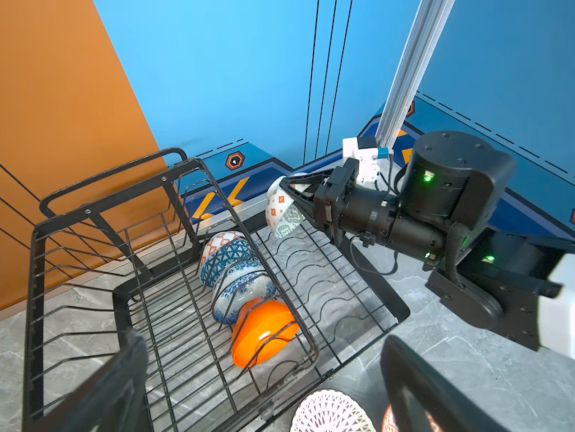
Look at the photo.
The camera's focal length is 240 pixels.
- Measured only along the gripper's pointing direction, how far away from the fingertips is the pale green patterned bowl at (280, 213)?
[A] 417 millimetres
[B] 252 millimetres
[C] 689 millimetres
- [B] 252 millimetres
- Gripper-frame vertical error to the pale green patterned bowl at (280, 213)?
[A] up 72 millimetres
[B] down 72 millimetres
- [B] down 72 millimetres
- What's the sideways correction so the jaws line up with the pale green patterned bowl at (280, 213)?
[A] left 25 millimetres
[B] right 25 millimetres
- [B] right 25 millimetres
